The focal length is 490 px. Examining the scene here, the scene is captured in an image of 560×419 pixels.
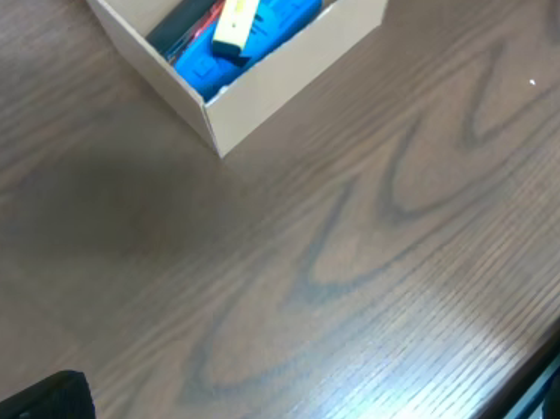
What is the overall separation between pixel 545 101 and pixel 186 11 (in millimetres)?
320

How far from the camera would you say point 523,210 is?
1.305 ft

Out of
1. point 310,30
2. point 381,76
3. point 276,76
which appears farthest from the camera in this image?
point 381,76

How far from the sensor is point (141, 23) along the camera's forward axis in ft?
1.40

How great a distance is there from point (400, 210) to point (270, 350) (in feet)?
0.50

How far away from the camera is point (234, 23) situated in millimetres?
394

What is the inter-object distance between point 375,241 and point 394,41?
0.18m

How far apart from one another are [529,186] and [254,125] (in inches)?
9.35

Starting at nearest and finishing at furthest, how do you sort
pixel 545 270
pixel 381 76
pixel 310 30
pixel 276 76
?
pixel 310 30, pixel 276 76, pixel 545 270, pixel 381 76

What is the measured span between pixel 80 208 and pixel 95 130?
6.8 cm

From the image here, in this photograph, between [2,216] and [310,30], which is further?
[2,216]

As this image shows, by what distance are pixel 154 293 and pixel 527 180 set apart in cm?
32.1

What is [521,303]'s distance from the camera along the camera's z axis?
1.240 ft

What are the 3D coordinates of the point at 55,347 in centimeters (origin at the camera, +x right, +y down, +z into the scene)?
(-16.9, 10.4, 37.7)

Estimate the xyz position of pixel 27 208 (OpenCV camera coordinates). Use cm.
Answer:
(-20.1, 0.0, 40.5)

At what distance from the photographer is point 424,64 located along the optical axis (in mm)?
433

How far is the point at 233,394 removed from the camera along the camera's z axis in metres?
0.36

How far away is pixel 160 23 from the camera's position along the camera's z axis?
1.345ft

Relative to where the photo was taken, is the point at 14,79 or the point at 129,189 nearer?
the point at 129,189

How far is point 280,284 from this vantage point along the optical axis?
386mm

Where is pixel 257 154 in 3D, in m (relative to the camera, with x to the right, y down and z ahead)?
(-0.018, -0.046, 0.413)

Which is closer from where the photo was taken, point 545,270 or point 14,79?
point 545,270

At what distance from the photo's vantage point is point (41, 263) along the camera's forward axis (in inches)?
15.49
